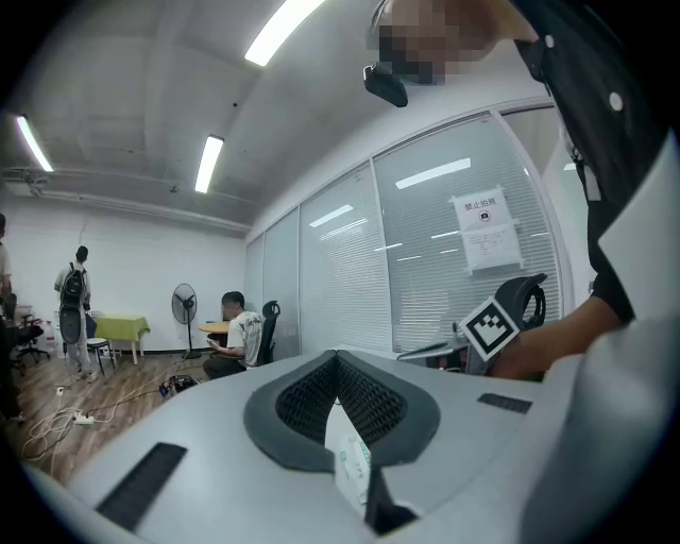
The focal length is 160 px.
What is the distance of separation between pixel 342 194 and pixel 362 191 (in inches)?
9.76

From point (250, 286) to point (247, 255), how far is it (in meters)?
0.813

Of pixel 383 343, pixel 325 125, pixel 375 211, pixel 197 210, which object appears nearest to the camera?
pixel 383 343

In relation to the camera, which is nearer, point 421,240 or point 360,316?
point 421,240

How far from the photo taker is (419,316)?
953mm

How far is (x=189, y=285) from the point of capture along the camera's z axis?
257.2 cm

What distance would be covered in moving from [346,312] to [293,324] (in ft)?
2.809

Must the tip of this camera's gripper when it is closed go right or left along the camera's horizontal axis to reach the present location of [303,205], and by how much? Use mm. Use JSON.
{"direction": "left", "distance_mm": 463}

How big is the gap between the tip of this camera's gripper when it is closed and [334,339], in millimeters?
1425

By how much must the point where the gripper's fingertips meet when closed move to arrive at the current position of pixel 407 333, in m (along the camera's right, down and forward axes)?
(0.455, 0.361, 0.881)

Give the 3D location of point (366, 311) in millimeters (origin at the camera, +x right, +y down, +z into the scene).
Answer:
(215, 316, 1222)

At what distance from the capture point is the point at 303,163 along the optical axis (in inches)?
82.40

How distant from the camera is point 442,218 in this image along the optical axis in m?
0.896

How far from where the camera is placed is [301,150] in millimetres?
2211

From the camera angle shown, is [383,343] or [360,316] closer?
[383,343]

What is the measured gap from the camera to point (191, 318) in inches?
97.73

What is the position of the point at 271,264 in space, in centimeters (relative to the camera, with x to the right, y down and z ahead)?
(-105.5, -11.7, 242.3)

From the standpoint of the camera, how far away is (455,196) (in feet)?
2.758

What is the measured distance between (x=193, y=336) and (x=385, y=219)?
4021 mm

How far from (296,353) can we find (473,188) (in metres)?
2.262

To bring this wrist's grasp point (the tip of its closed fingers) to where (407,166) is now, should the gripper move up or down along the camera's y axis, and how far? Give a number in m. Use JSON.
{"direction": "up", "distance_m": 0.879}

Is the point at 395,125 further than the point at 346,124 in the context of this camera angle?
No

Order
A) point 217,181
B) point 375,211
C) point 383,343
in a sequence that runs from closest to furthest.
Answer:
point 383,343
point 375,211
point 217,181

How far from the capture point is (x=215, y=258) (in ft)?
9.984

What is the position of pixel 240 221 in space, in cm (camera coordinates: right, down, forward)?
(-217.7, -111.5, 317.8)

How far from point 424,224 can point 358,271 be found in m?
0.612

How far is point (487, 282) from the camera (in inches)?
27.79
